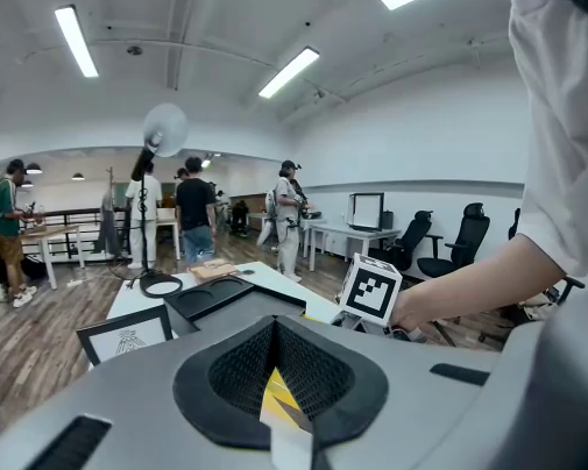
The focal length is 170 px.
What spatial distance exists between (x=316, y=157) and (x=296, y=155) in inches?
26.60

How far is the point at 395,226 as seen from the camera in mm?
2613

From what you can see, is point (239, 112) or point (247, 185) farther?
point (247, 185)

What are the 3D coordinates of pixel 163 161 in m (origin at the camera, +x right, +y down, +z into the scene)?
(-3.939, -2.273, 4.265)

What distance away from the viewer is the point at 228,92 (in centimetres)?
282.2

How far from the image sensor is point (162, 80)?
2.068 meters

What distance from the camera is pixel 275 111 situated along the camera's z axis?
11.612ft

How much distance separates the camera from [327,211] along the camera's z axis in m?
3.628

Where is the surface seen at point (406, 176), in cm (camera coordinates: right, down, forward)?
(165.6, -83.6, 229.6)

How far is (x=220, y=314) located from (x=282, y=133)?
4371 mm

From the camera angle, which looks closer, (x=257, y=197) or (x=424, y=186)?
(x=424, y=186)

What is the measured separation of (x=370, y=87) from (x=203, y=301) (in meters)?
3.550

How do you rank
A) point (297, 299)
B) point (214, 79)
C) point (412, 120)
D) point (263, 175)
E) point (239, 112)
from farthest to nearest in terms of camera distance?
point (263, 175), point (239, 112), point (214, 79), point (412, 120), point (297, 299)

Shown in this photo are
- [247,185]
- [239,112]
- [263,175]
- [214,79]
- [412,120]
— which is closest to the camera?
[412,120]

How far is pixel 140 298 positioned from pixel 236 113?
395.4 centimetres

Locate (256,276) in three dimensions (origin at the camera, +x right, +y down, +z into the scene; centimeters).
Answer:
(-14.7, 16.7, 68.4)

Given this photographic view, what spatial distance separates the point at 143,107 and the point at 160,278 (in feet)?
12.006

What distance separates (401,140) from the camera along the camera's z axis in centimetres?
223.1

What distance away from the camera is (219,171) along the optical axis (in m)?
5.752

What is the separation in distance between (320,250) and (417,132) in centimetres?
290.3

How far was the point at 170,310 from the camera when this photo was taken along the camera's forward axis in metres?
0.290

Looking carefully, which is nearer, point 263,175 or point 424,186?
point 424,186

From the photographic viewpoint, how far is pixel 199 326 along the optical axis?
27.3 centimetres
